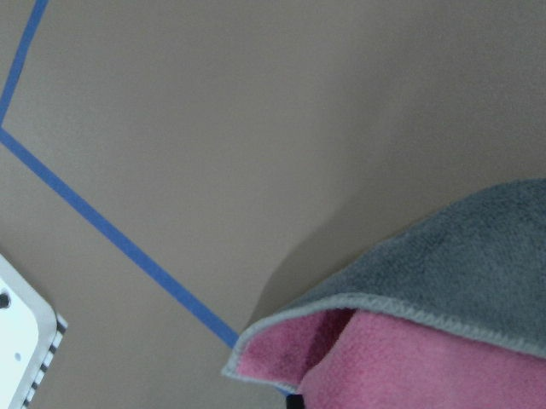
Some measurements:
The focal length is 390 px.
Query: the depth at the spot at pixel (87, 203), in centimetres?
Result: 26.3
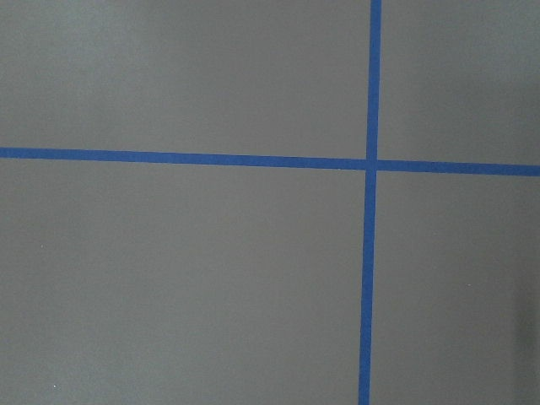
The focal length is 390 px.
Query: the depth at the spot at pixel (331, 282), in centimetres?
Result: 36.1
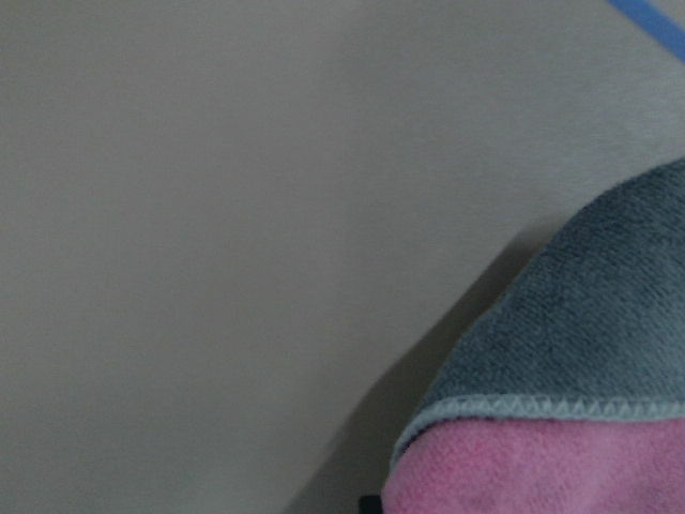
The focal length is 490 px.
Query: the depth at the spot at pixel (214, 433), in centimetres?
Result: 18.6
